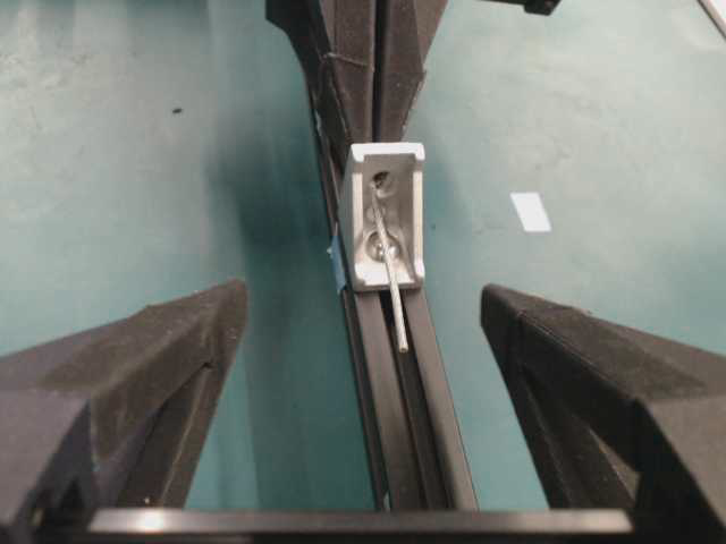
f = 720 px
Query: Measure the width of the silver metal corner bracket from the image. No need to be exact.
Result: Around 2 centimeters
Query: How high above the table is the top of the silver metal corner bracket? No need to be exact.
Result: Around 6 centimeters
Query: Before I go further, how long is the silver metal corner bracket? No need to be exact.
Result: Around 4 centimeters
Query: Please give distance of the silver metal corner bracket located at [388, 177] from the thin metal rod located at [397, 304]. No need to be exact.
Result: Around 3 centimeters
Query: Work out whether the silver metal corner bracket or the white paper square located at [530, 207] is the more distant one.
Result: The white paper square
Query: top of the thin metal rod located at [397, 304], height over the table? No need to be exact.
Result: Around 4 centimeters
